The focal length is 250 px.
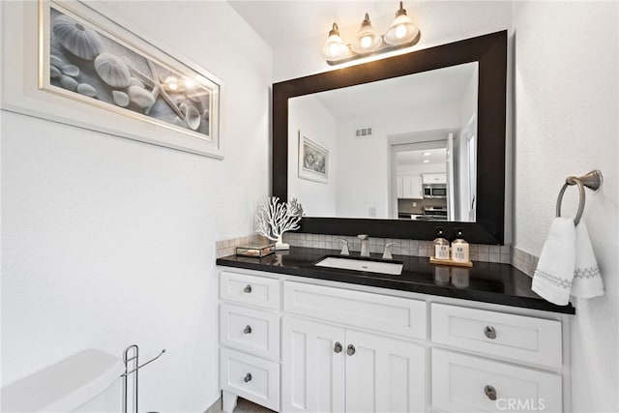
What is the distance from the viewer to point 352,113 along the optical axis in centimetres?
169

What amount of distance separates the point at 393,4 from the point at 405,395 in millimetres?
2073

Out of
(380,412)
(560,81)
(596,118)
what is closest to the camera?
(596,118)

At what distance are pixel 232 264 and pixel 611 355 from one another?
4.58 ft

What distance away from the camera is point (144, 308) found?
3.53 ft

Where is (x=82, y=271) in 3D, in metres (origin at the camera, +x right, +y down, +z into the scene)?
(-0.79, 0.23, 0.88)

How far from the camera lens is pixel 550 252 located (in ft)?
2.25

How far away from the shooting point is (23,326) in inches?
29.0

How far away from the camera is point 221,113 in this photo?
1430 millimetres

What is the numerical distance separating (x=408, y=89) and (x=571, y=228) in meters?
1.19

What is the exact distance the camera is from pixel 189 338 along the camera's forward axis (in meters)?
1.27

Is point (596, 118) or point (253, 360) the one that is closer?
point (596, 118)

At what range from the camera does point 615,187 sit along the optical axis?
0.59 m

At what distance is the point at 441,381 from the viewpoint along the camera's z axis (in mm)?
959

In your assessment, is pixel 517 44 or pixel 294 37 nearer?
pixel 517 44

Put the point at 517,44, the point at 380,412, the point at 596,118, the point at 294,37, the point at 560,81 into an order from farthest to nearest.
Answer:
the point at 294,37
the point at 517,44
the point at 380,412
the point at 560,81
the point at 596,118

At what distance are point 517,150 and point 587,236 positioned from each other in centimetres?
79

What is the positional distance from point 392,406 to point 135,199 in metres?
1.36

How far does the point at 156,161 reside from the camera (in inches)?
43.6

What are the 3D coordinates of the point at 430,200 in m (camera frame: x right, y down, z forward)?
(0.73, -0.03, 1.51)

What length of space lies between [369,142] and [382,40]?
63 cm

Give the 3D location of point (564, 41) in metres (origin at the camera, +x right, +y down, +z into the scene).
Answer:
(0.85, -0.55, 0.84)

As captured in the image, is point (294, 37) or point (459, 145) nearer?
point (459, 145)
